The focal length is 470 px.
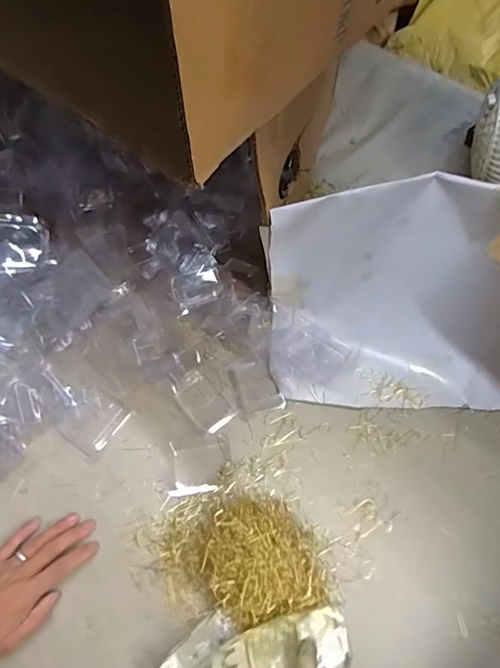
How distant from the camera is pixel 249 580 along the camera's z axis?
0.46 m

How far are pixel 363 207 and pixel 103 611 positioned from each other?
0.54 metres

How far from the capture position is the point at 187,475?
572 millimetres

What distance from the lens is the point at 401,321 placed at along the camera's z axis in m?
0.63

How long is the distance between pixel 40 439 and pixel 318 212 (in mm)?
439

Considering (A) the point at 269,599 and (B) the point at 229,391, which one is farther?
(B) the point at 229,391

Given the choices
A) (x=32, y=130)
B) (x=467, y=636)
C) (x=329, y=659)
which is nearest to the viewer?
(x=329, y=659)

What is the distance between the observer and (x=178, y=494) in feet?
1.82

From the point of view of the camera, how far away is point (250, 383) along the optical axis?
632mm

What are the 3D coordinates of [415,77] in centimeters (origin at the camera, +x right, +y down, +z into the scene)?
(33.1, -51.2, 91.6)

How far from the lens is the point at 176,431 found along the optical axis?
1.948ft

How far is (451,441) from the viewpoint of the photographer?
1.953ft

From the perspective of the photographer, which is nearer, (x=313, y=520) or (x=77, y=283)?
(x=313, y=520)

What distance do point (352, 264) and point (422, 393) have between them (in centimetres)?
19.9

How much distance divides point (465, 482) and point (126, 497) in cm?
41.5

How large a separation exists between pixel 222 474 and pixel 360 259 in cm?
32.3

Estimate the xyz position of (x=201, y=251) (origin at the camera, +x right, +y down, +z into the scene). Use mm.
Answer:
(-65, -111, 630)

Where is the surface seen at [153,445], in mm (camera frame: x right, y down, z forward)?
(-119, 138, 586)

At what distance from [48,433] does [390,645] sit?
1.522 feet

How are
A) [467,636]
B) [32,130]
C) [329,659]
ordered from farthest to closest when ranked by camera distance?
[32,130]
[467,636]
[329,659]

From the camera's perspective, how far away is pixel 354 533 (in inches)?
21.29

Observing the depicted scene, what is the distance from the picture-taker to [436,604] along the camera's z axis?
513 mm
